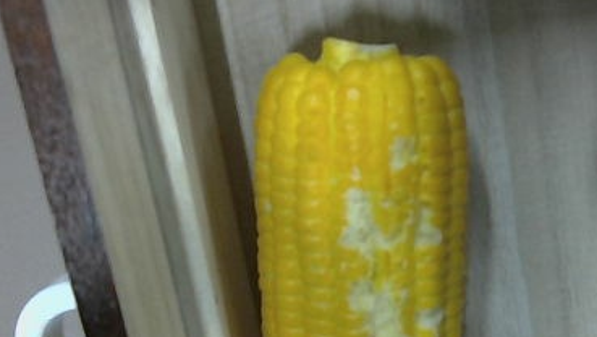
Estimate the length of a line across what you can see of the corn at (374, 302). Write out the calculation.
True size ~ 5.5 cm
Edges: (262, 302), (463, 302)
Apparent size = 463 - 262 = 201 px
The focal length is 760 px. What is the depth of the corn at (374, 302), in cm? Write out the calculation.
Depth = focal length * true size / apparent size = 760 * 5.5 / 201 = 20.8 cm
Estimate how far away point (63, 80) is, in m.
0.151
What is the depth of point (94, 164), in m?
0.159
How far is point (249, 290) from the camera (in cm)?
23.2
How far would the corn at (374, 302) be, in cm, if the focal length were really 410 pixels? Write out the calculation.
Depth = focal length * true size / apparent size = 410 * 5.5 / 201 = 11.2 cm
